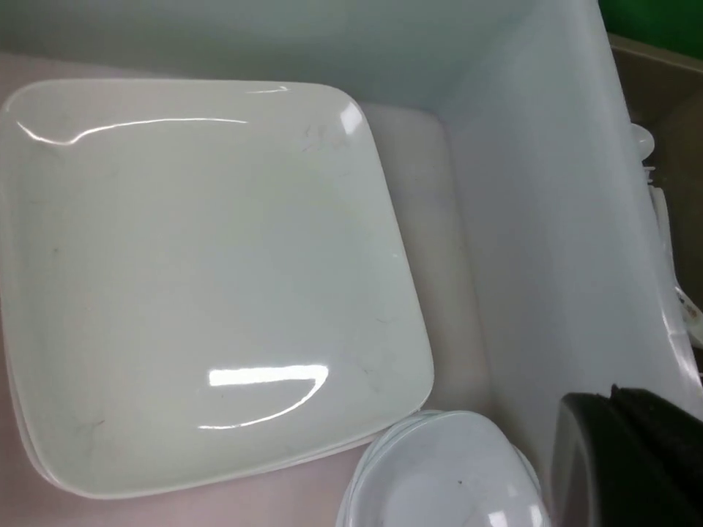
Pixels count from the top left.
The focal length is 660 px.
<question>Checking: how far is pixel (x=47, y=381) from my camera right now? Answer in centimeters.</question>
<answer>34.5</answer>
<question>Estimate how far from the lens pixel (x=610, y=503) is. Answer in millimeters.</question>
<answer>89</answer>
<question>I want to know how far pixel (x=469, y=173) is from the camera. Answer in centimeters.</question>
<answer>50.3</answer>
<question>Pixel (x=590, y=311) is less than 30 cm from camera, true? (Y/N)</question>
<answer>N</answer>
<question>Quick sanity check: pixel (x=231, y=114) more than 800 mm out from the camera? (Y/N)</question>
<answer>N</answer>
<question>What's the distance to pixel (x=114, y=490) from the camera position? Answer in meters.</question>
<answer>0.328</answer>
